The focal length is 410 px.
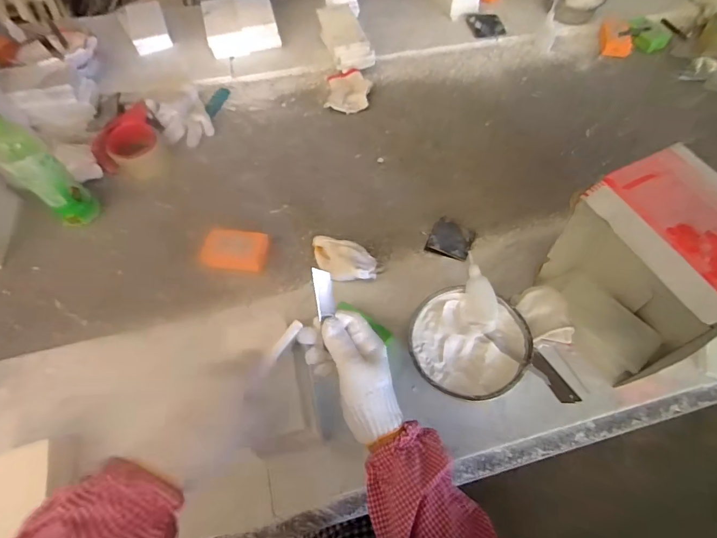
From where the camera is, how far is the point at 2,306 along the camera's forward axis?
681 mm

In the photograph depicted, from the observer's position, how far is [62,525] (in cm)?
29.1

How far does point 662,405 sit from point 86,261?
0.918 m

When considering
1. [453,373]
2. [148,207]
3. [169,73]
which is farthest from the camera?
[169,73]

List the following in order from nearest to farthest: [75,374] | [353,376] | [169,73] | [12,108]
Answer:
1. [353,376]
2. [75,374]
3. [12,108]
4. [169,73]

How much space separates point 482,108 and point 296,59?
44.1 cm

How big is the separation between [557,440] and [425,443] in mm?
246

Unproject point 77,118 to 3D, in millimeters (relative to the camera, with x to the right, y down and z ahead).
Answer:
(-523, -280, 860)

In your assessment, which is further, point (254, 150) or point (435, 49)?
point (435, 49)

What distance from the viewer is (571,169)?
0.756 meters

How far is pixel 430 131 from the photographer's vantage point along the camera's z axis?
85.2 centimetres

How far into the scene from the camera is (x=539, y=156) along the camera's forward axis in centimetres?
81.4

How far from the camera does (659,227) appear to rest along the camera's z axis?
373mm

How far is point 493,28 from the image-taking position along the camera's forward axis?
100.8cm

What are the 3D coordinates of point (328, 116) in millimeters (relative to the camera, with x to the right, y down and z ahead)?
(-54, -314, 887)

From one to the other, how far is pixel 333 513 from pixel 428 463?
0.194 metres

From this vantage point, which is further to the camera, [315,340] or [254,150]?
[254,150]

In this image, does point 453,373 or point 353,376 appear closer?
point 353,376

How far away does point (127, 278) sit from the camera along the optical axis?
2.258 feet

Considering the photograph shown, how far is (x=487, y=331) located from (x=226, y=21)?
91.0 centimetres

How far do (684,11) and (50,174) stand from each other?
1474 mm

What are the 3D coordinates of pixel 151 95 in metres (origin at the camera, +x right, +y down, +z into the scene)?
(-0.418, -0.354, 0.924)

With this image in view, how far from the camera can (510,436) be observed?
20.10 inches
